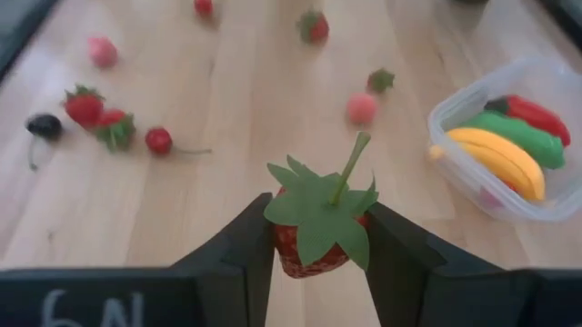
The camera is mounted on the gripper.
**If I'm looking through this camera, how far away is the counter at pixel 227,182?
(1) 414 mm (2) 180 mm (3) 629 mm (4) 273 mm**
(4)

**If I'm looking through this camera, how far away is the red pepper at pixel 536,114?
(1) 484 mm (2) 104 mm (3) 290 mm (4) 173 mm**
(3)

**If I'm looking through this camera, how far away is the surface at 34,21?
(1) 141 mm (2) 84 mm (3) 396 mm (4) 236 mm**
(3)

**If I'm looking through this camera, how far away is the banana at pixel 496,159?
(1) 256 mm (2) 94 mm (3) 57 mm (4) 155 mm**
(1)

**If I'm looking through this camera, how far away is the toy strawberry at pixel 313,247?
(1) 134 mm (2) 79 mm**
(2)

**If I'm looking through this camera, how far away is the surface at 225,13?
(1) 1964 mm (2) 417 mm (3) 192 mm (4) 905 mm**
(2)

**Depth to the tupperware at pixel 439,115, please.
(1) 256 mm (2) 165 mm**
(1)

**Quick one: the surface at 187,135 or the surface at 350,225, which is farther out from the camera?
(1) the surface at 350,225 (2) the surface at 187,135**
(2)

